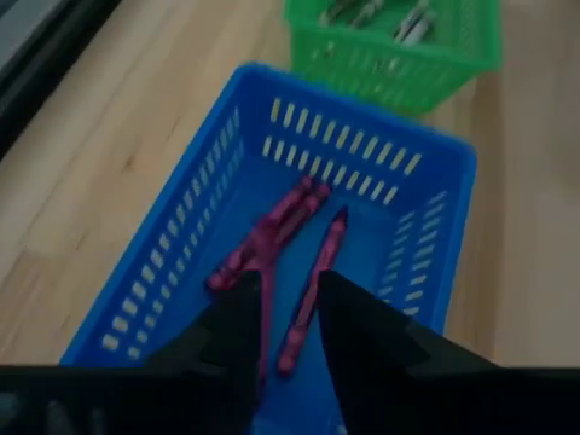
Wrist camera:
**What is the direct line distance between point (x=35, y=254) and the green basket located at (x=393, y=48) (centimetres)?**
20.6 cm.

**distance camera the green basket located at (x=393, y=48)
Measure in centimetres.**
20.0 cm.

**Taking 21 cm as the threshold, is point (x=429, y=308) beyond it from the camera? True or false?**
False.

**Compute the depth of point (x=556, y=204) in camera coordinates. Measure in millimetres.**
239 mm.

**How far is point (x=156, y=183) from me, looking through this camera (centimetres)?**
20.9 cm.

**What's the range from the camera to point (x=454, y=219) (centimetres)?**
16.0 cm.

